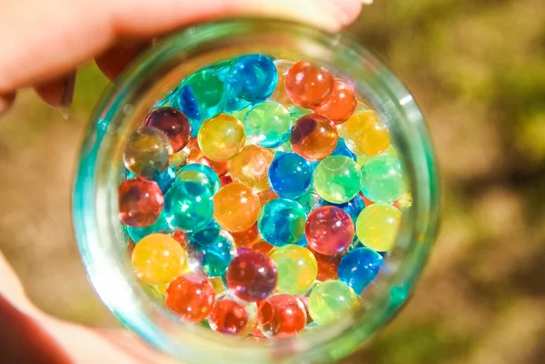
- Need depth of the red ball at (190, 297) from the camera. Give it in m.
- Looks like 0.182 m.
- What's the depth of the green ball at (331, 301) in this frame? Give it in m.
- Roughly 0.185 m.
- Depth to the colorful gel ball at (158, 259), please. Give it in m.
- Depth: 0.181 m.
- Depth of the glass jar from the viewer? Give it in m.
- It's about 0.179 m away.
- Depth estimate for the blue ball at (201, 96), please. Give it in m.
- About 0.192 m.
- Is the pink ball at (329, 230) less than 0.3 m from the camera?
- Yes
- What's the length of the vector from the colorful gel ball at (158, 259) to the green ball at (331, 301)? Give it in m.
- I'd say 0.037 m.
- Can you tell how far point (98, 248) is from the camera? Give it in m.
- About 0.178 m.
